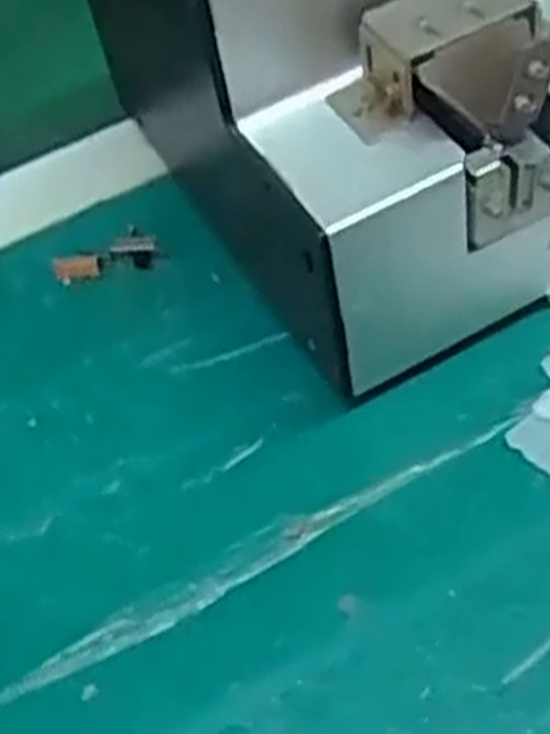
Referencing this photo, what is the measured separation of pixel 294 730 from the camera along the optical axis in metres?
0.311

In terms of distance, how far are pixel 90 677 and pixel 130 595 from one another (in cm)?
2.6

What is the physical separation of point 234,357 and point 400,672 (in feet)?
0.410

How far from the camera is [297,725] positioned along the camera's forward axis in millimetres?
312

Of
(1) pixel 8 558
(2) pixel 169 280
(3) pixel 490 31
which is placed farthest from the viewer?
(2) pixel 169 280

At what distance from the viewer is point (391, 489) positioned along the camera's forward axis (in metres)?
0.348

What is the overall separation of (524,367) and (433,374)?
0.100ft

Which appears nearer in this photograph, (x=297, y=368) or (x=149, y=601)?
(x=149, y=601)

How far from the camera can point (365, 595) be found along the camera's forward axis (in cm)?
33.3

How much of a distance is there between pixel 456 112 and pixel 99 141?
191mm

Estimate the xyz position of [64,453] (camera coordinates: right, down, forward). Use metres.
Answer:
(-0.068, 0.028, 0.377)

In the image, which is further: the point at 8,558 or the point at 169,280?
the point at 169,280

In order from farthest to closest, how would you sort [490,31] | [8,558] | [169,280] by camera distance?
[169,280] → [8,558] → [490,31]

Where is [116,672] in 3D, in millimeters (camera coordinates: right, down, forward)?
(-45, 87, 329)

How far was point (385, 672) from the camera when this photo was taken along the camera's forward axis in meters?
0.318

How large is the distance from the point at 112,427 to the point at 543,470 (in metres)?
0.141

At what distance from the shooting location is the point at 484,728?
304 millimetres

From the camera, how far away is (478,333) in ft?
1.228

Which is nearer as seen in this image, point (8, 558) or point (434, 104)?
point (434, 104)

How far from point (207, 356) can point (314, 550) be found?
0.279ft

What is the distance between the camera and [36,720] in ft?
1.060

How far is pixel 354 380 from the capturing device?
359mm

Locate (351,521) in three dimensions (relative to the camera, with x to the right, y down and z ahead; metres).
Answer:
(0.024, 0.047, 0.346)
